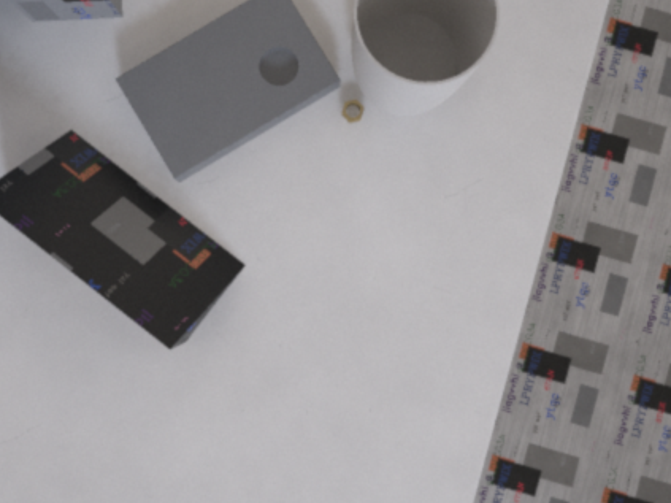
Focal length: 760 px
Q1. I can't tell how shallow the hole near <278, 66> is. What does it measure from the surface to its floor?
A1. 0.006 m

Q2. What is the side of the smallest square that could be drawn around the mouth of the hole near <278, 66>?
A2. 0.018 m

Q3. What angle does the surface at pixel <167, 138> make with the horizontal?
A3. 0 degrees

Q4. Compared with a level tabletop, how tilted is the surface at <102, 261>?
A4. 41 degrees

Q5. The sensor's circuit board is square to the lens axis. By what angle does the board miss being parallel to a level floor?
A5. 2 degrees

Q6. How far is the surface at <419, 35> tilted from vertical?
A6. 90 degrees

